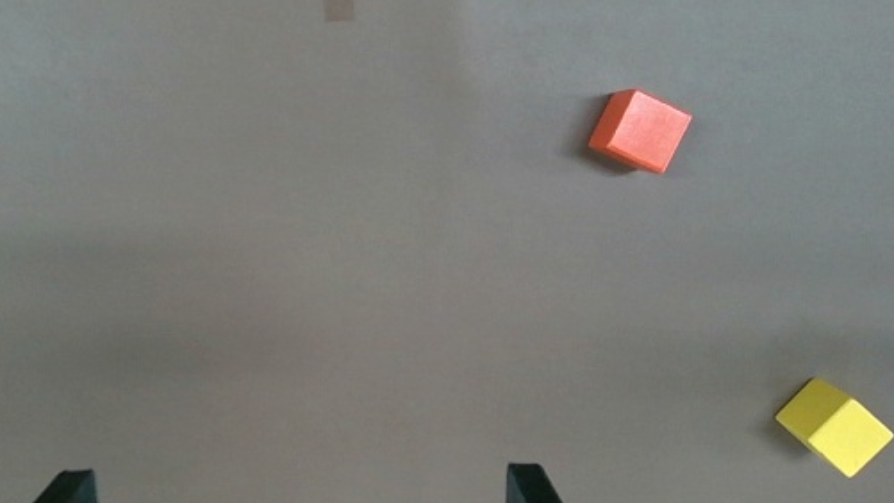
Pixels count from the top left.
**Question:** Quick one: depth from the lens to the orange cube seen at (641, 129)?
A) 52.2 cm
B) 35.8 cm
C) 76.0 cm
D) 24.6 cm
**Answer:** A

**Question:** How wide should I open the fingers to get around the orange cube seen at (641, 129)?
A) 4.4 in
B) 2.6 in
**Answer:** B

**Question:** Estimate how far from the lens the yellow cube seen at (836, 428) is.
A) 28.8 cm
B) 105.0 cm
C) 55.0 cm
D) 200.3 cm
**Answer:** C

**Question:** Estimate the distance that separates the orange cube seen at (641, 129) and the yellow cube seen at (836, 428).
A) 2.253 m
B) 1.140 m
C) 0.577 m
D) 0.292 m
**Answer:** D

